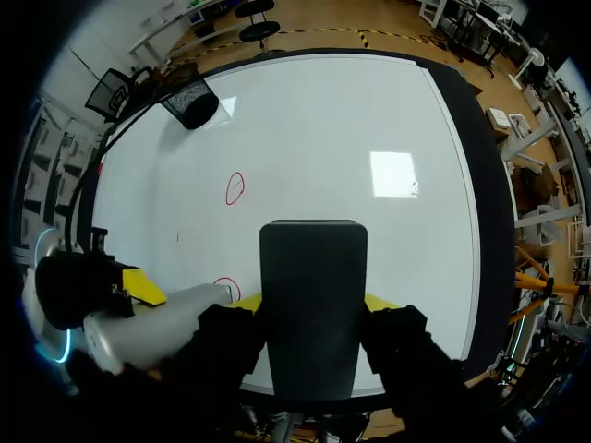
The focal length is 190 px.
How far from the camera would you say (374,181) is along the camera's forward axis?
0.233 metres

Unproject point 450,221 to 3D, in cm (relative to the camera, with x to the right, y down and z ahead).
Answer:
(19.3, 0.0, 21.5)

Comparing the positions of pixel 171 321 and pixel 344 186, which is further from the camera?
pixel 344 186

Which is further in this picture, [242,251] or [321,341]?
[242,251]

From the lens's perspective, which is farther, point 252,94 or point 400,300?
point 252,94

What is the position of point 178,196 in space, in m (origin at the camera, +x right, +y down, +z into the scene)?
(-0.208, -0.041, 0.259)

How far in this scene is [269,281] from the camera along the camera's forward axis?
9.2cm

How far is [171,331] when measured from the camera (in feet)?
0.328

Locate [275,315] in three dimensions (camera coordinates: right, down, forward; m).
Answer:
(-0.017, 0.048, 0.091)

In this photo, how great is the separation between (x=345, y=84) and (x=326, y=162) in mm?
157

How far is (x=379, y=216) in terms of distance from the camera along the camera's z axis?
0.743 ft

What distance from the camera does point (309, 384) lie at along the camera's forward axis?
0.283 ft

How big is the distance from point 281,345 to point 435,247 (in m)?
0.220

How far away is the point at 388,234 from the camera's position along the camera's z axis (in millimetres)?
222

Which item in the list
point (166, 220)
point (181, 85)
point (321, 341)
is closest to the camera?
point (321, 341)

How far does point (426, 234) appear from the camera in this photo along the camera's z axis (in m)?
0.217

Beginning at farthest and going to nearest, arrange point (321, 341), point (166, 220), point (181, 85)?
point (166, 220), point (181, 85), point (321, 341)

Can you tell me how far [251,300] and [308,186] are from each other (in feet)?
0.544

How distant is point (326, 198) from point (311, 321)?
167 mm

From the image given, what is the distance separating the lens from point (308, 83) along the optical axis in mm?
266

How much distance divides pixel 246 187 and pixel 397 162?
20.6cm

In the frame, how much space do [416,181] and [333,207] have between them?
0.388 ft

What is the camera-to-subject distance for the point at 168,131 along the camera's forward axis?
11.22 inches
